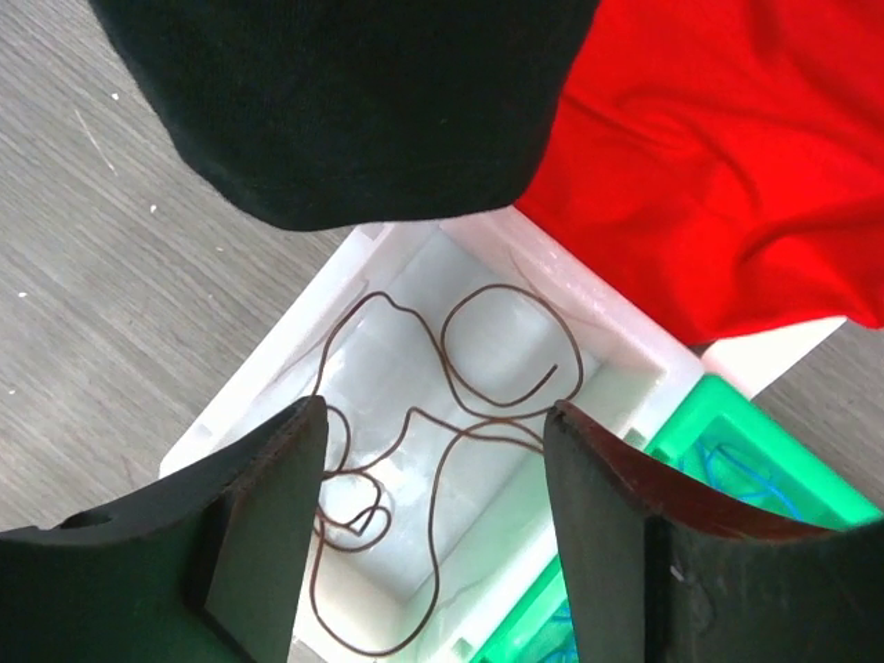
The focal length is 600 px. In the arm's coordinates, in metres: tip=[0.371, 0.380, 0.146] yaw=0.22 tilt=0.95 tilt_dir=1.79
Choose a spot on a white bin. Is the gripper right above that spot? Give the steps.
White bin: pixel (423, 261)
Going straight down, the gripper lands at: (435, 398)
Error right in the picture ~ -0.004 m
Error up in the picture ~ 0.062 m
Picture right, in the arm's axes = (cos(yaw), sin(yaw)) = (cos(0.22), sin(0.22)) = (0.976, 0.218)
Picture up, in the arm's axes = (-sin(yaw), cos(yaw)) = (-0.218, 0.976)
Move = error right * picture right + error up * picture up = -0.004 * (0.976, 0.218) + 0.062 * (-0.218, 0.976) = (-0.017, 0.060) m
Target = tip + move = (0.371, 0.380) + (-0.017, 0.060) = (0.354, 0.440) m
Length of the move = sqrt((-0.017)**2 + 0.060**2) = 0.062 m
Lined up (within 0.02 m)? 0.062 >= 0.02, so no
